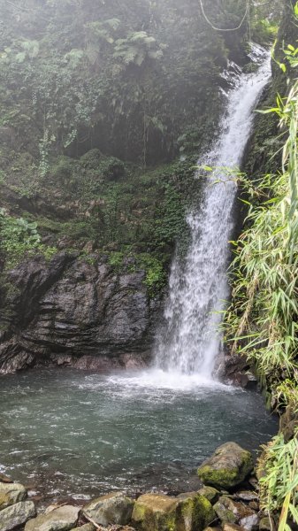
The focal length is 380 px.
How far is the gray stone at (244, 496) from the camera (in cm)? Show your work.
Edge pixels: (234, 496), (258, 496)
Physical size: about 27.9 cm
Size in pixels = 258 - 234 = 24 px
Distance from the camera = focal length * physical size / size in pixels = 380 * 27.9 / 24 = 441.8 cm
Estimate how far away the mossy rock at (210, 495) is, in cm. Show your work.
Edge pixels: (200, 488), (216, 501)
Physical size: about 24.1 cm
Size in pixels = sqrt((216 - 200)^2 + (501 - 488)^2) = 21 px
Distance from the camera = focal length * physical size / size in pixels = 380 * 24.1 / 21 = 436.1 cm
